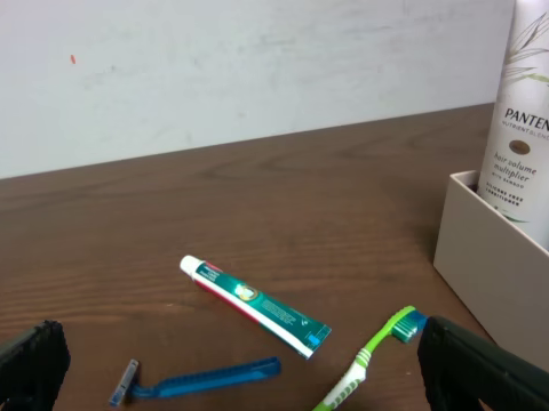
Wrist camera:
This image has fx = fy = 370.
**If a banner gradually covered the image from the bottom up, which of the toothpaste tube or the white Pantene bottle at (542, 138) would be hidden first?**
the toothpaste tube

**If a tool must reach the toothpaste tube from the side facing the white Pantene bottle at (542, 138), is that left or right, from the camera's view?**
right

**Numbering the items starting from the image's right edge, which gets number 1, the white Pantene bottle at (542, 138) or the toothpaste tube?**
the white Pantene bottle

